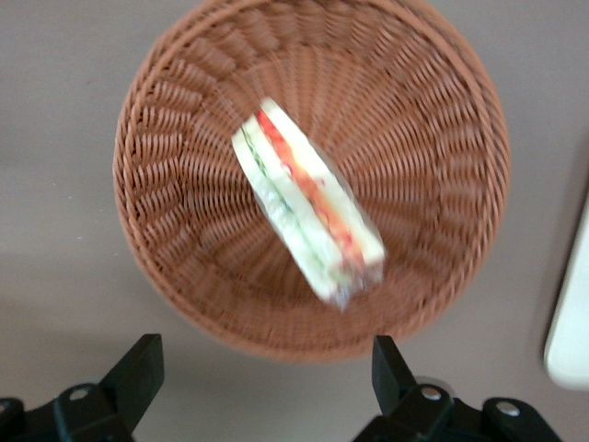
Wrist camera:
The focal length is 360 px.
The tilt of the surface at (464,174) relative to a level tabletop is 62°.
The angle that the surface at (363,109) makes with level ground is 2°.
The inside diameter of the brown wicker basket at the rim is 28cm.
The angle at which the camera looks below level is 74°.
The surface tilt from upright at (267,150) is 46°.
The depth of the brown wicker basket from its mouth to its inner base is 4cm.
